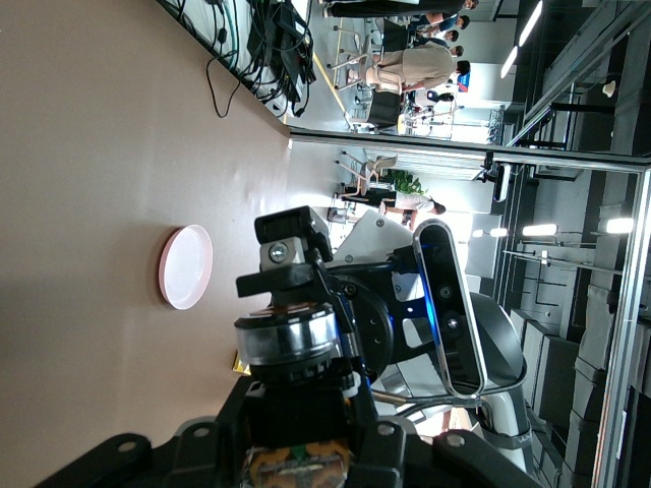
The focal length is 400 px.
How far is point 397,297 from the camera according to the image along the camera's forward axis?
24.4 centimetres

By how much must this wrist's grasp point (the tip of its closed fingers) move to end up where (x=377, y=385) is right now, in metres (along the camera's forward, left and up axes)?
(0.103, -0.044, -0.031)

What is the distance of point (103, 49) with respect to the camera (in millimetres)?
574

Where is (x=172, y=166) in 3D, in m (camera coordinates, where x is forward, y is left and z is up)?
(0.774, 0.308, 0.162)

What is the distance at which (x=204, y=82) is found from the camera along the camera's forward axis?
2.779ft

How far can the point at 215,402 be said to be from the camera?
3.625ft

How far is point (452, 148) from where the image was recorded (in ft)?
4.125

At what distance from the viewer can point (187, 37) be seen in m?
0.765

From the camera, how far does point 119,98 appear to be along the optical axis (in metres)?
0.616

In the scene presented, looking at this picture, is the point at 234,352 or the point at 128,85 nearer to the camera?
the point at 128,85

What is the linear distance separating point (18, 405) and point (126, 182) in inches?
13.92

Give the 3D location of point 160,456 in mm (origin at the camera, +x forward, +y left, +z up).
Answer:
(111, 48, -59)

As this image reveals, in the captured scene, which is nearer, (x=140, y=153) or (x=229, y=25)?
(x=140, y=153)

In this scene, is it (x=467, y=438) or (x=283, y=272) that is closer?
(x=467, y=438)

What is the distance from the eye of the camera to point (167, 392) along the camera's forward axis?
856 millimetres

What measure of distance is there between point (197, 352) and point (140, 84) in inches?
24.40

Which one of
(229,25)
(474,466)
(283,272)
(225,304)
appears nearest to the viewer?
(474,466)

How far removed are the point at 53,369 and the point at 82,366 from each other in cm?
5.7

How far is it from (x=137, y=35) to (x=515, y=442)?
2.580 feet

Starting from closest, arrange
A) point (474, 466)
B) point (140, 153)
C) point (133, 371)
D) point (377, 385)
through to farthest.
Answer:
point (474, 466)
point (377, 385)
point (140, 153)
point (133, 371)

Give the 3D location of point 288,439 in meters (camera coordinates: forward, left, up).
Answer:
(0.145, 0.015, -0.071)

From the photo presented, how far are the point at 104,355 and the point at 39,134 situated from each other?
1.181ft

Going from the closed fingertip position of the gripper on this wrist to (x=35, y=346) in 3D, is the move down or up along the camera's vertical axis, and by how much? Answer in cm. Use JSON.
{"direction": "down", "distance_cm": 6.9}

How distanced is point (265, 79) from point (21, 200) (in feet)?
2.516

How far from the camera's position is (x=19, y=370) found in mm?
506

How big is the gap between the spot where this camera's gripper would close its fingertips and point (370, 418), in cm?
4.6

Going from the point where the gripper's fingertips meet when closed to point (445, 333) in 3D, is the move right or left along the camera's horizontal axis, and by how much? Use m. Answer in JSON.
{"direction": "right", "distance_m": 0.076}
